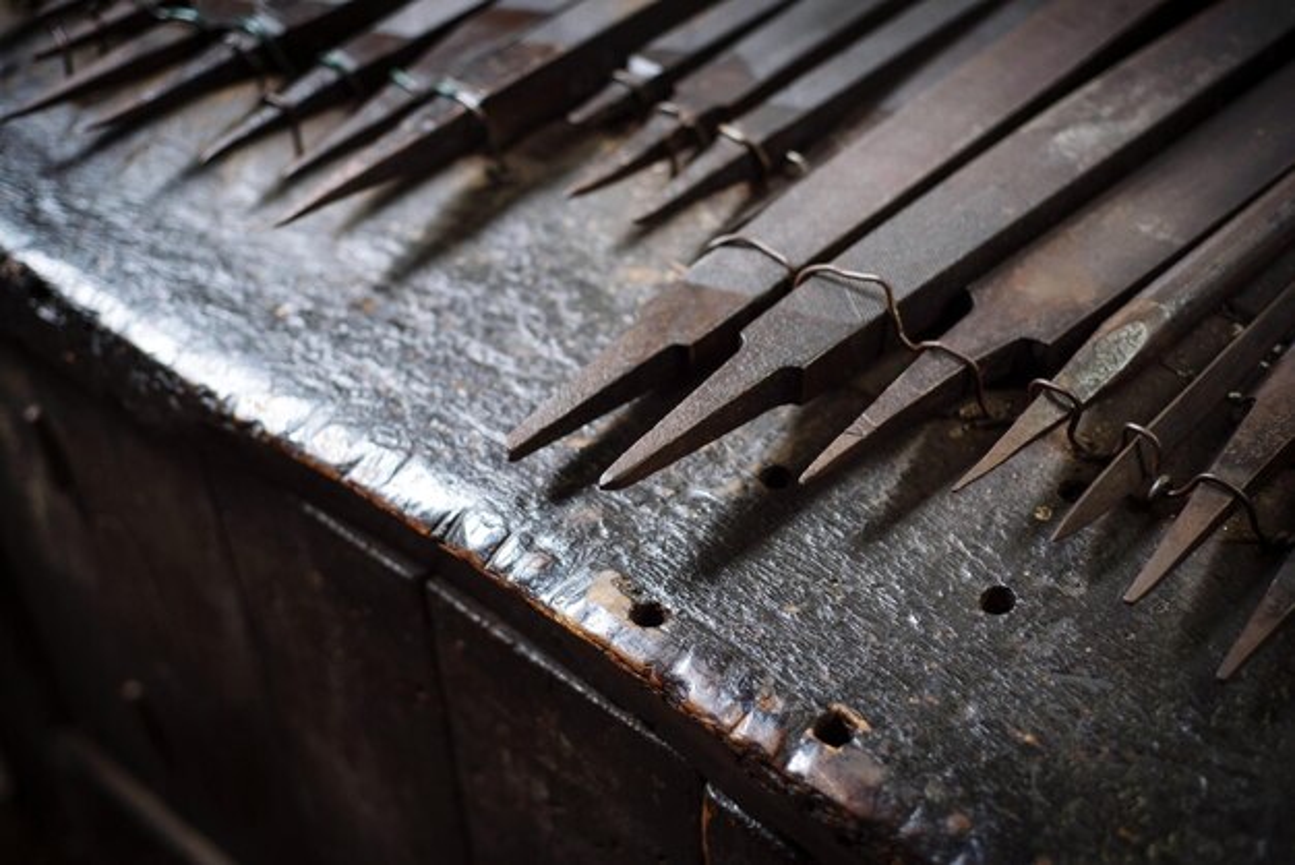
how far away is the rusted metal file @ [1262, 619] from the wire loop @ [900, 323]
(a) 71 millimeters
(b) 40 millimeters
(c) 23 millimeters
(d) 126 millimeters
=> d
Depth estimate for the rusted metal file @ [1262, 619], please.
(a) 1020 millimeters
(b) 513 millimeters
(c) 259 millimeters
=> b
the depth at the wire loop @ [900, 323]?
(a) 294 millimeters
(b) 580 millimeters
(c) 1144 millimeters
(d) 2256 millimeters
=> b
